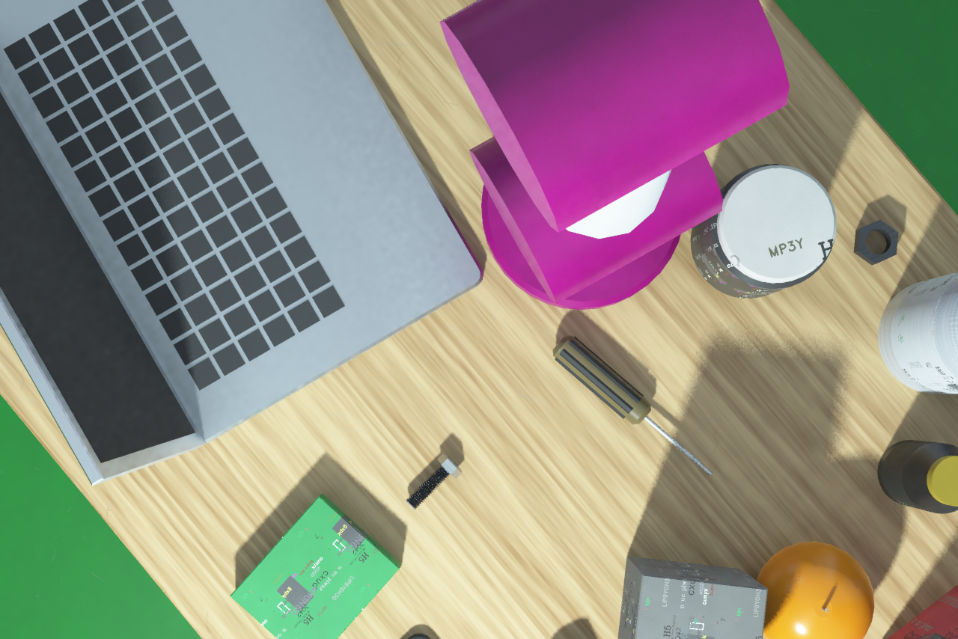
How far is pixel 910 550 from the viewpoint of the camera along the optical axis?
119.2 cm

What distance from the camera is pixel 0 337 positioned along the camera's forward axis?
120.3 cm

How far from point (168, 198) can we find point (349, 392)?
0.176 metres

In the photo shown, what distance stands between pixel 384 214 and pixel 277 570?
9.60 inches

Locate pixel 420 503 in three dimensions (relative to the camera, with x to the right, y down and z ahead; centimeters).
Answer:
(-3.9, 12.1, 118.9)

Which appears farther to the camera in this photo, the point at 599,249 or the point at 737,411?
the point at 737,411

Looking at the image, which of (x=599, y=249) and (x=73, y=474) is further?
(x=73, y=474)

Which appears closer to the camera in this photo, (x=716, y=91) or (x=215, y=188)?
(x=716, y=91)

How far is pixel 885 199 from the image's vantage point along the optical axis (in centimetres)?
120.2

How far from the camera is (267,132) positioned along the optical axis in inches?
47.05

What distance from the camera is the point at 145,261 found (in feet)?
3.911

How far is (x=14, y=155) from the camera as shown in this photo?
45.11 inches

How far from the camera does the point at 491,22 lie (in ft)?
2.348

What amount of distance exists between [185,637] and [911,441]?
1.103 metres

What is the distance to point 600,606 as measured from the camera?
3.911 feet

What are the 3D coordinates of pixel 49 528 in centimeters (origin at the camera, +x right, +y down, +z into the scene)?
(-48.9, 23.8, 204.6)

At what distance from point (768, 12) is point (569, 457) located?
327 millimetres
